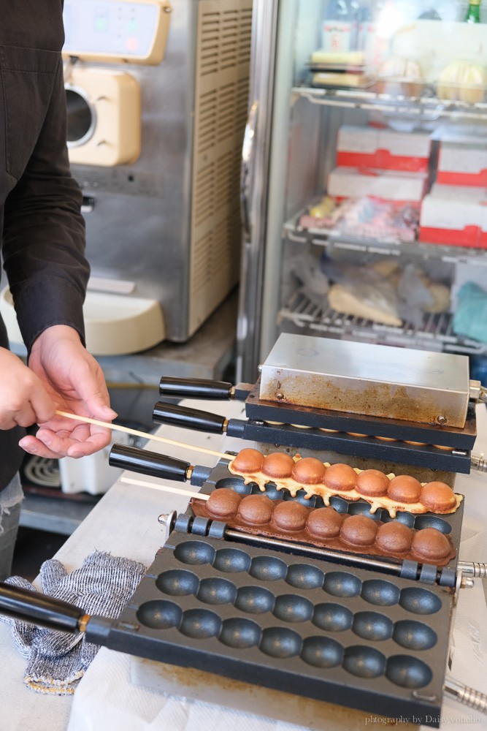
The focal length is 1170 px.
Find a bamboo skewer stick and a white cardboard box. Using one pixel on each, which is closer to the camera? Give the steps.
Bamboo skewer stick: at (142, 434), depth ≈ 120.5 cm
White cardboard box: at (382, 148), depth ≈ 216.2 cm
Depths: 120.5 < 216.2
Closer to the camera: bamboo skewer stick
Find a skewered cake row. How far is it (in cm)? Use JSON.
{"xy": [326, 527], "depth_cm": 110.8}
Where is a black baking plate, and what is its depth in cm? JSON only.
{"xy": [293, 624], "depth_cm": 99.7}
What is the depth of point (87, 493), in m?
2.150
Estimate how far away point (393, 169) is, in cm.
217.4
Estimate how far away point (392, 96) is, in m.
2.028
